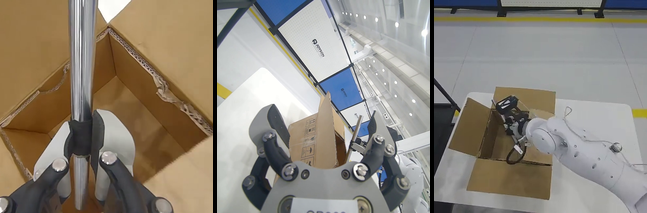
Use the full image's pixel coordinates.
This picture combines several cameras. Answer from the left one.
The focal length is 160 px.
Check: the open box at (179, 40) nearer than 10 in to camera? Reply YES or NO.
YES.
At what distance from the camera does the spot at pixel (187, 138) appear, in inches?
10.6 in.
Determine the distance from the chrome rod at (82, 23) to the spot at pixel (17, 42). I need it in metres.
0.157 m.
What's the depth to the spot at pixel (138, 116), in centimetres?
35.4 cm.
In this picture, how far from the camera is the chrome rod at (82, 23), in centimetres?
8.9 cm.
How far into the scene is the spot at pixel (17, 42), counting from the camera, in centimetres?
20.0 cm.
